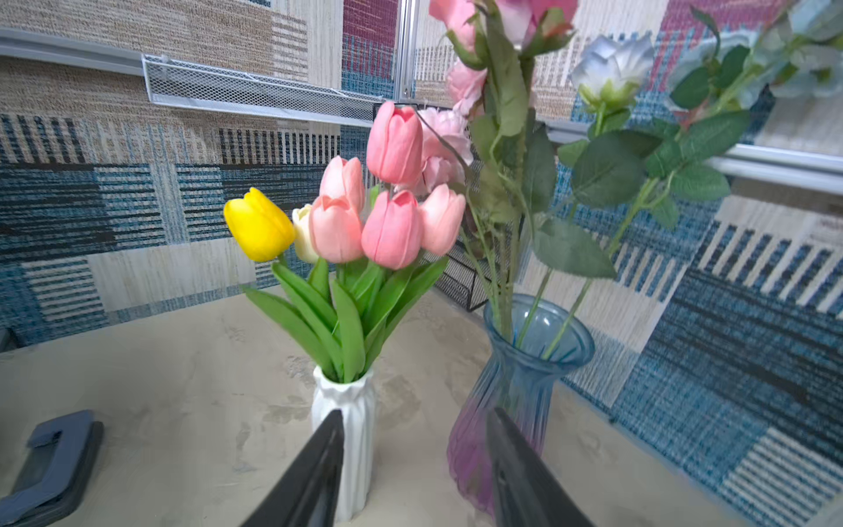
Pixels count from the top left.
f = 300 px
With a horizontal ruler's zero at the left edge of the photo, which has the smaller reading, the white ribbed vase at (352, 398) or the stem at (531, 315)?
The white ribbed vase.
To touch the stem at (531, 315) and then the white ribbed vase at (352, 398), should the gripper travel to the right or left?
Left.
